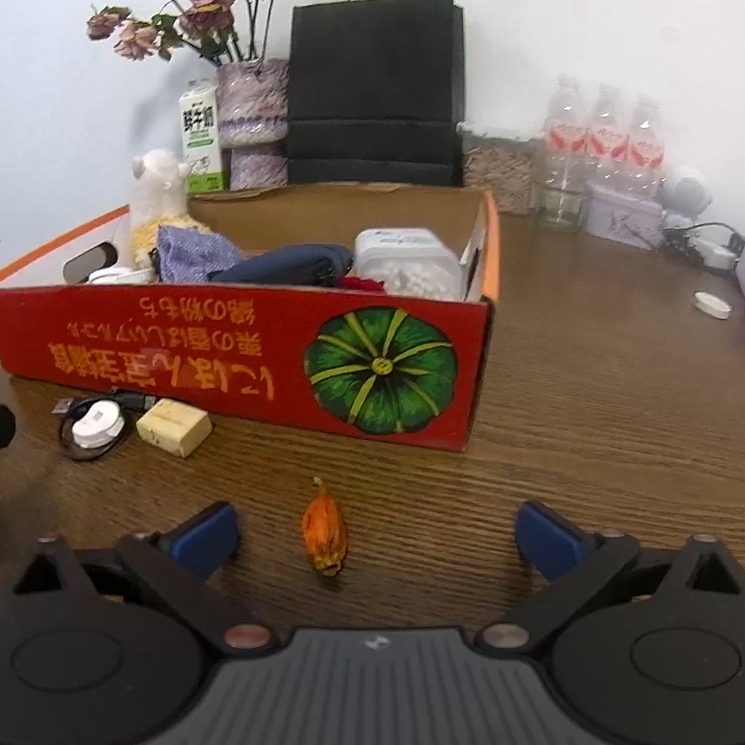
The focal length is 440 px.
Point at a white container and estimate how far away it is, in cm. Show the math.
Position in the image: (412, 262)
Edge pixels: (355, 264), (459, 264)
Size in pixels = 459 - 355 = 104 px
Physical size ≈ 6.5 cm
Distance = focal length × physical size / size in pixels = 440 × 6.5 / 104 = 27.5 cm
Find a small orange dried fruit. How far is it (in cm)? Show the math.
Position in the image: (323, 524)
Edge pixels: (301, 532), (343, 522)
Size in pixels = √((343 - 301)² + (532 - 522)²) = 43 px
Physical size ≈ 1.5 cm
Distance = focal length × physical size / size in pixels = 440 × 1.5 / 43 = 15.3 cm
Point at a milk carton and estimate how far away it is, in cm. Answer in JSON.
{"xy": [198, 104], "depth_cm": 58.3}
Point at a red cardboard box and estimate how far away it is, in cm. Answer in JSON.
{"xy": [355, 363], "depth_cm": 16.9}
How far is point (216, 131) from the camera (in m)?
0.616
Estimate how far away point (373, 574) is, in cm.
14.3
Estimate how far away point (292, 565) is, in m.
0.145
